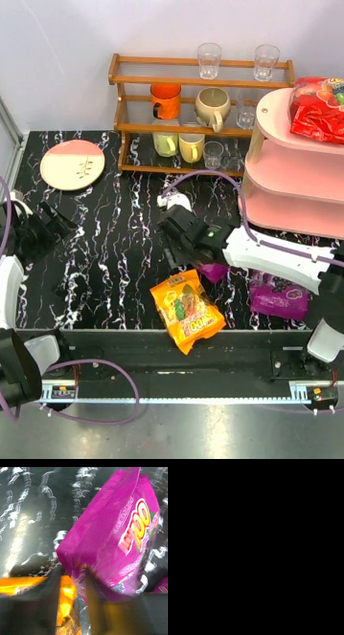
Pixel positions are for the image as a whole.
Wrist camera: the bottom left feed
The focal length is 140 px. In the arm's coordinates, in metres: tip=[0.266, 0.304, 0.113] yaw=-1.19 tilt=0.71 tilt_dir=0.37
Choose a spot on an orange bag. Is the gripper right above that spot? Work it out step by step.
Orange bag: pixel (16, 584)
Where the gripper would land: (72, 570)
Error right in the picture ≈ -0.082 m
Error up in the picture ≈ -0.036 m
Picture right, in the arm's axes = (cos(yaw), sin(yaw)) = (cos(-1.19), sin(-1.19)) = (0.372, -0.928)
Picture up, in the arm's axes = (-sin(yaw), cos(yaw)) = (0.928, 0.372)
Move = error right × picture right + error up × picture up = -0.082 × (0.372, -0.928) + (-0.036) × (0.928, 0.372) = (-0.064, 0.063) m
Target = tip + move = (0.266, 0.304) + (-0.064, 0.063) = (0.202, 0.367) m
Length of the move = √((-0.064)² + 0.063²) = 0.090 m
Lined up (within 0.02 m)? 0.090 ≥ 0.02, so no
